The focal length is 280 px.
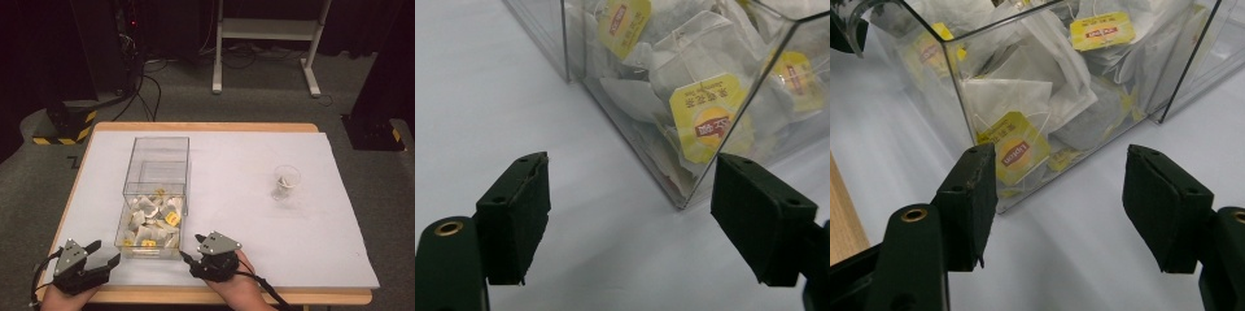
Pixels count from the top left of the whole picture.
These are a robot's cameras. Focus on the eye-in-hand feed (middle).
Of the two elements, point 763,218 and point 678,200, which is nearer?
point 763,218

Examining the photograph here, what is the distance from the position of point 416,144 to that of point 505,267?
0.18 meters

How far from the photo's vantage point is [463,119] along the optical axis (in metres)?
0.22

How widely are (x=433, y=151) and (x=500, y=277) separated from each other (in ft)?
0.55

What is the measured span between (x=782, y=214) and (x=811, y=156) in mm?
248

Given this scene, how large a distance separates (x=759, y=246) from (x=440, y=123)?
0.23 m

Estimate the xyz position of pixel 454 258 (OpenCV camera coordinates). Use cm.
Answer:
(-3.6, 2.2, 5.8)

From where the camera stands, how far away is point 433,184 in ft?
0.61

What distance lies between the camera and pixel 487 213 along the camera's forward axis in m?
0.07

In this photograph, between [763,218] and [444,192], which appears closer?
[763,218]

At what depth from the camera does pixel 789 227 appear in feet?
0.25

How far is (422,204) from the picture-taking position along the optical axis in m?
0.18

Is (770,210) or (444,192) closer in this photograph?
(770,210)

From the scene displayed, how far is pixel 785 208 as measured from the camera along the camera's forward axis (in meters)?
0.07

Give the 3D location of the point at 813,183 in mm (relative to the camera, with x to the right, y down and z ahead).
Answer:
(171, 25, 262)

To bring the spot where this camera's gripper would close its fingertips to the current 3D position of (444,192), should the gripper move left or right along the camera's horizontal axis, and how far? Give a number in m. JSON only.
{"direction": "left", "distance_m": 0.123}

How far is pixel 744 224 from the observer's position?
0.09 meters

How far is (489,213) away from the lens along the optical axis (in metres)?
0.07

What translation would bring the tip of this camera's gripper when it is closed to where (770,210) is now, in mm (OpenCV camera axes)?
(38, 7, -35)

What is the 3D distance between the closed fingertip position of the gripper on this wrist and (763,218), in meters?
0.05

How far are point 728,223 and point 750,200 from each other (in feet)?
0.05

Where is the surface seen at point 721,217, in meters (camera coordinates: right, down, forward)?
(0.036, 0.023, 0.105)

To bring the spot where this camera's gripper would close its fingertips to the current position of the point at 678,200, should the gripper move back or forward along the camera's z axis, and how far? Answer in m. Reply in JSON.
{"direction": "forward", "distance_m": 0.091}

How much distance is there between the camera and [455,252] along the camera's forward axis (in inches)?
2.36
